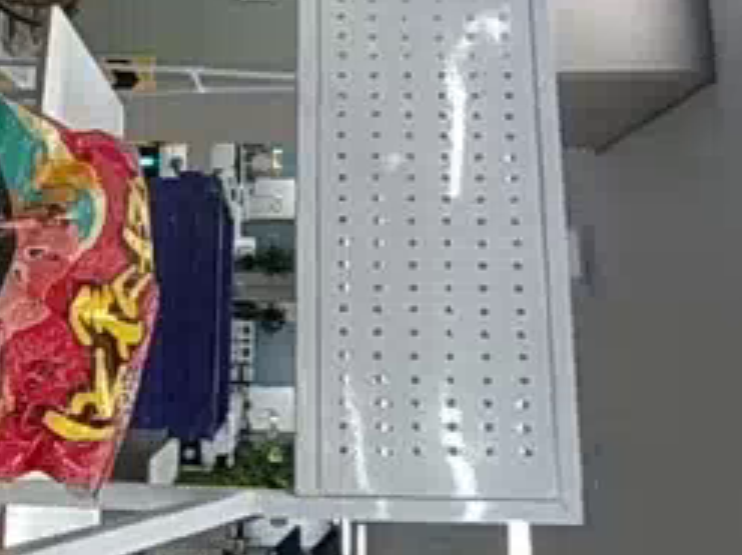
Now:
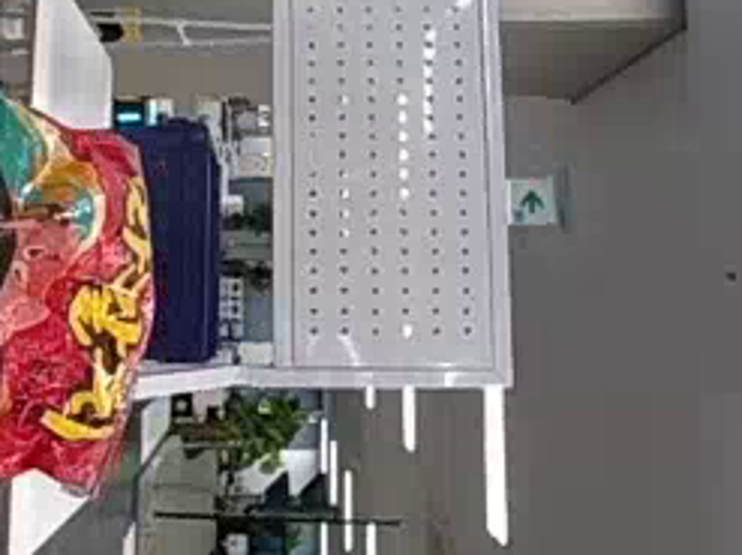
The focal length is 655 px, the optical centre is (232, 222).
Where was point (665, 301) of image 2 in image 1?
[701, 364]
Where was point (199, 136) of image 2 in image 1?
[212, 190]
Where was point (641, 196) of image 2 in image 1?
[671, 252]
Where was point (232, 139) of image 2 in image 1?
[246, 181]
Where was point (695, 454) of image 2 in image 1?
[741, 534]
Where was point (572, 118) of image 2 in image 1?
[596, 169]
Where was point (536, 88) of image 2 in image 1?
hidden
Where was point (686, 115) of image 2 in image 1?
[718, 170]
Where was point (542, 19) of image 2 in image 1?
[565, 70]
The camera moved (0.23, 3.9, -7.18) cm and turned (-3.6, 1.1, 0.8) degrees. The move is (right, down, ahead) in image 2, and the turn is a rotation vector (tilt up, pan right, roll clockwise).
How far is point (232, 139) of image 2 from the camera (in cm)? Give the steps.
Match in image 1: (246, 181)
Lens distortion: small
Without the rotation = (246, 181) rotated by (3.6, -1.1, -0.8) degrees = (233, 139)
Shift in x = 233 - 232 = 1 px, too small to triangulate
Estimated depth ≈ 858.7 cm
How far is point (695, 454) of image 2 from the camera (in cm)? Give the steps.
Match in image 1: (741, 534)
Lens distortion: small
Without the rotation = (741, 534) rotated by (3.6, -1.1, -0.8) degrees = (712, 474)
Shift in y = 474 - 454 = 20 px
Pixels from centre = 474 - 222 = 252 px
Depth = (focal length · move down - pixels from centre · move ahead) / shift = (655 · 3.9 - 252 · (-7.18)) / 20 = (2554.5 - (-1809.36)) / 20 = 4363.86 / 20 = 218.2 cm
